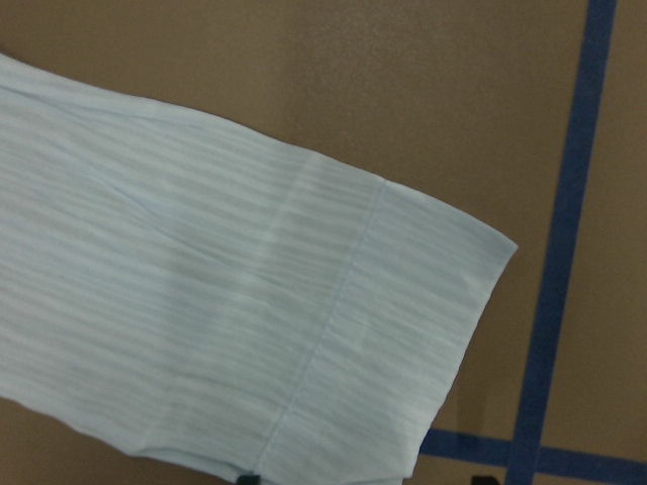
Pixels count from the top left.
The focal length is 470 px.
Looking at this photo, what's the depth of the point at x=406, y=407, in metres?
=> 0.169 m
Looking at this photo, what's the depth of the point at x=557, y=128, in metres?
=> 0.169 m
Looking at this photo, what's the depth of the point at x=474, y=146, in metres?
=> 0.169 m
